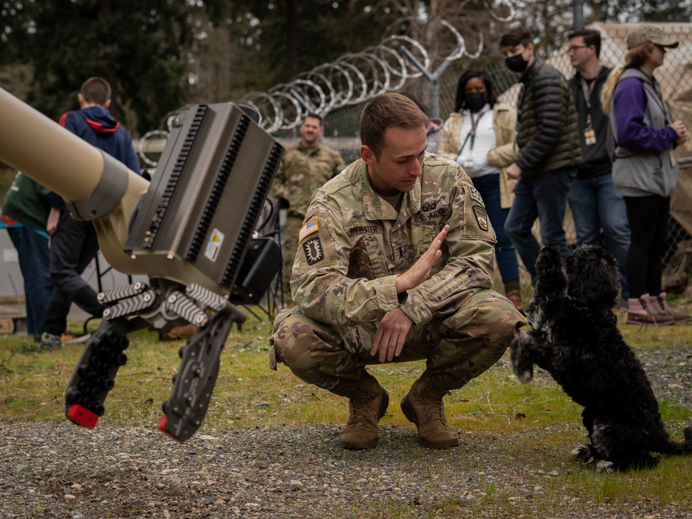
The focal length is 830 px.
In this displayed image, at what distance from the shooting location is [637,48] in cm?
634

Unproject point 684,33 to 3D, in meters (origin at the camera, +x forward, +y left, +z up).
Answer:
(10.18, -4.12, 2.75)

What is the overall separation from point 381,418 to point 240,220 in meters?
2.26

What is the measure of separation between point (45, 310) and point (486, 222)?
579 cm

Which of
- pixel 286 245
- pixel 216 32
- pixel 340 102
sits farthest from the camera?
pixel 216 32

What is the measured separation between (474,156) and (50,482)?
16.4 ft

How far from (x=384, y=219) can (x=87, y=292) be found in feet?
14.1

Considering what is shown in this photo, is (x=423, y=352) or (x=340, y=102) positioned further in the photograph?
(x=340, y=102)

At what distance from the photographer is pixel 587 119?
756cm

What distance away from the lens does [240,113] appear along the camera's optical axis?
7.75 feet

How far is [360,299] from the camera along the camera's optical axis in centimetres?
332

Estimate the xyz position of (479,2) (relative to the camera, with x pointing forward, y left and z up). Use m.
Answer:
(23.14, -3.72, 7.14)

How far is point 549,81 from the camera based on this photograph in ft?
22.0

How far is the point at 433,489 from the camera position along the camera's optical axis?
320 centimetres

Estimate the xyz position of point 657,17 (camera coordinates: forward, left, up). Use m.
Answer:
(25.20, -9.39, 7.30)

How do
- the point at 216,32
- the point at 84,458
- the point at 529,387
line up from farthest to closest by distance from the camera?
1. the point at 216,32
2. the point at 529,387
3. the point at 84,458

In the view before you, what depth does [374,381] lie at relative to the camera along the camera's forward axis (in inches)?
155

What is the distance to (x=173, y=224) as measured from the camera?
2212 millimetres

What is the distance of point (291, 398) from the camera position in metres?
4.87

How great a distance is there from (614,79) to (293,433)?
13.7 ft

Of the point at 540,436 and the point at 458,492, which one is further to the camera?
the point at 540,436

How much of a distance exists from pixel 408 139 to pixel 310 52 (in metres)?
24.7

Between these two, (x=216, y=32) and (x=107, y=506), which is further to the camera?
(x=216, y=32)
